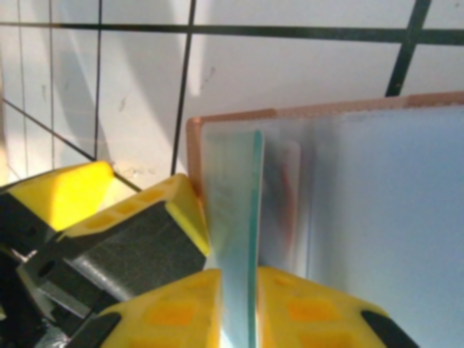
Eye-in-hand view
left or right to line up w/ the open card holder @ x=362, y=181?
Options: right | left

right

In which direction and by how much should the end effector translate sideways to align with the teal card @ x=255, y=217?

6 mm right.

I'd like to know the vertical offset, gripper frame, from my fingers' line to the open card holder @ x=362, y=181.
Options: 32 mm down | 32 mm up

32 mm up

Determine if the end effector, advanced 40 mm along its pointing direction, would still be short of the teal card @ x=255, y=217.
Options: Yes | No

No

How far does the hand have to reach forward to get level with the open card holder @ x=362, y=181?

11 mm.

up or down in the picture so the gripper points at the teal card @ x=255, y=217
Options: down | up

up

